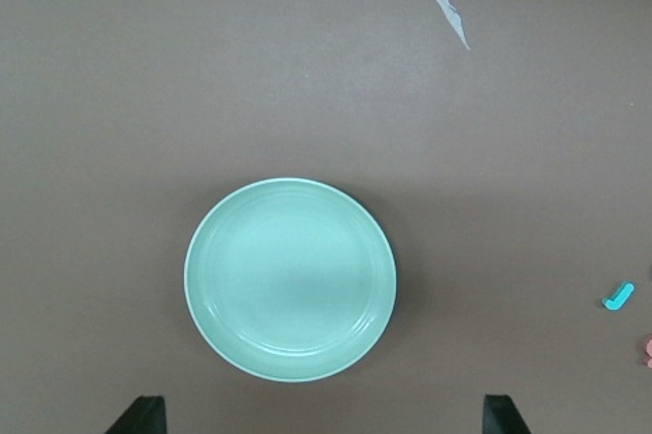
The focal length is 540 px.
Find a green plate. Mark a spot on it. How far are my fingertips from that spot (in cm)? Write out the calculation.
Where the fingertips would meet: pixel (326, 407), depth ≈ 16.4 cm
Green plate: pixel (290, 268), depth ≈ 51.8 cm
Forward = object depth - fingertip depth = 51.8 - 16.4 = 35.4 cm
Right of the fingertips ≈ -5.7 cm
Down from the fingertips ≈ -0.1 cm
Distance = √(forward² + right² + down²) = √(35.4² + (-5.7)² + (-0.1)²) = 35.9 cm
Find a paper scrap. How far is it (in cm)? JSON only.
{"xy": [443, 2], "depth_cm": 48.3}
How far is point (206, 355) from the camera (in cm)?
53.9
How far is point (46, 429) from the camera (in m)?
0.55
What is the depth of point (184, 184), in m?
0.51
